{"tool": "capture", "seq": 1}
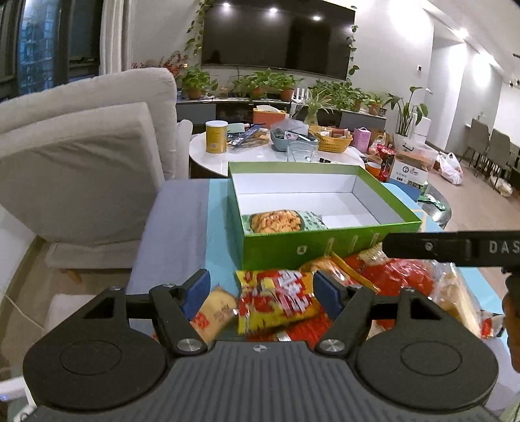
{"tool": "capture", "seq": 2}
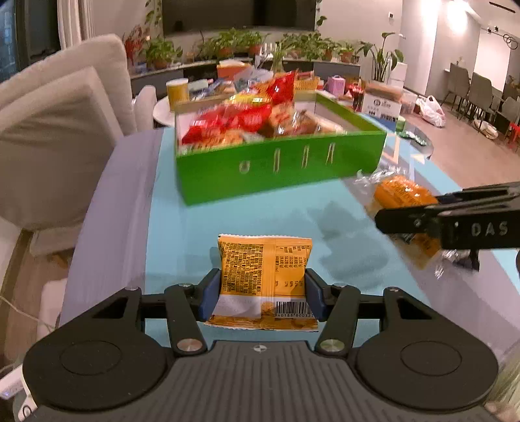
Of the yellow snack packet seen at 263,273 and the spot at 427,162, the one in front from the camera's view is the yellow snack packet seen at 263,273.
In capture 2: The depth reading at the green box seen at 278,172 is 28.7 cm.
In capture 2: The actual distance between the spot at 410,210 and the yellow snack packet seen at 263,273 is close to 9.8 cm.
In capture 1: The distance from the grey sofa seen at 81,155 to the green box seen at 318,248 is 45.3 cm.
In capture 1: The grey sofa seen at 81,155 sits 36.7 cm from the camera.
